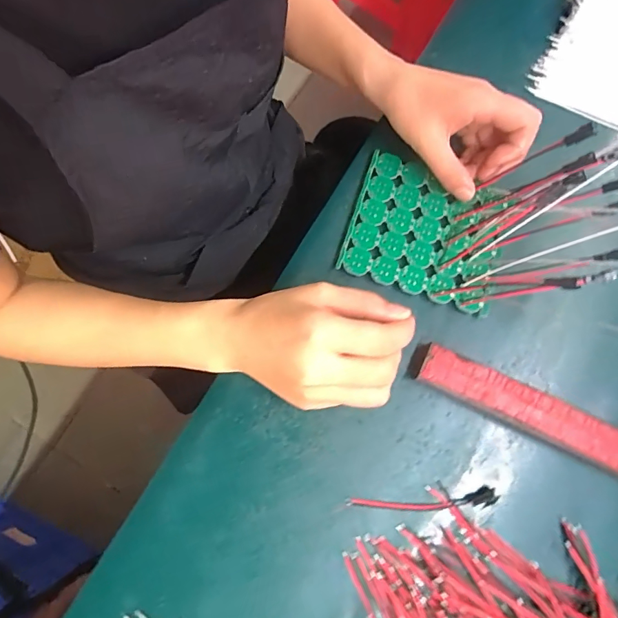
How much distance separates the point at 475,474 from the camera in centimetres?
31.2

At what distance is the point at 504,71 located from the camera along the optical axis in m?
0.399

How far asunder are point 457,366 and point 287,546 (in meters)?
0.170

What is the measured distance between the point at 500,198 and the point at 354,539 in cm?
27.4

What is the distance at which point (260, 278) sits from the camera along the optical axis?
52.0 centimetres

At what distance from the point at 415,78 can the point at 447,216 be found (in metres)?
0.107

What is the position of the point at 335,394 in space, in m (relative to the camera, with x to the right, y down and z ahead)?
(0.016, 0.052, 0.267)

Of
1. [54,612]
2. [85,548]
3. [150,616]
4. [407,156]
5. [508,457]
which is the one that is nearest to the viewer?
[150,616]

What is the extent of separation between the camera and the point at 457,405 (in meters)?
0.323

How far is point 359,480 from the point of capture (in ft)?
1.012

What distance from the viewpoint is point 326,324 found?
250 mm

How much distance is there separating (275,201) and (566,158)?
0.267 m

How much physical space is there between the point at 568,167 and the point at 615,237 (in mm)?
55

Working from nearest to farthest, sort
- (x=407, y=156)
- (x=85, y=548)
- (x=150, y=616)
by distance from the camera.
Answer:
(x=150, y=616) → (x=407, y=156) → (x=85, y=548)

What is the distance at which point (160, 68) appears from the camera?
0.227 meters

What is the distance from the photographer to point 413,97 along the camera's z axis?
0.324 metres

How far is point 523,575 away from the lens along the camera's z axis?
286 mm

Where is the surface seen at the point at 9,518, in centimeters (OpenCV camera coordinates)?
(-60.1, 41.8, 87.2)

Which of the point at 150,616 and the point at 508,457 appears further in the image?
the point at 508,457

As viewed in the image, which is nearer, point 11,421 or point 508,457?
point 508,457

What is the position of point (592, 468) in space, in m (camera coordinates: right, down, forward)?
(0.198, 0.111, 0.310)

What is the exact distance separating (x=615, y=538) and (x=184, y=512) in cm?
29.5
